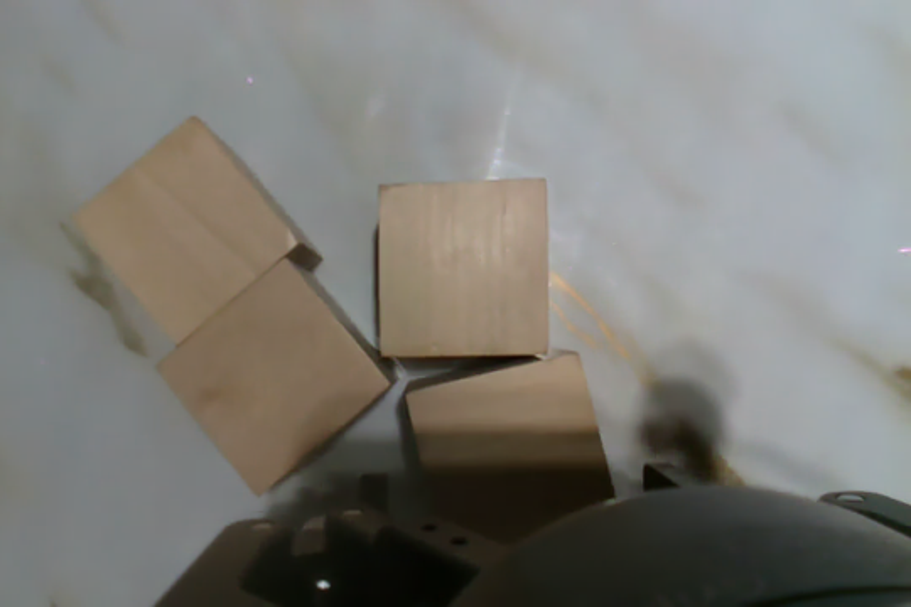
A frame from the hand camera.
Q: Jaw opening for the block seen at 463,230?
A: Approx. 47 millimeters
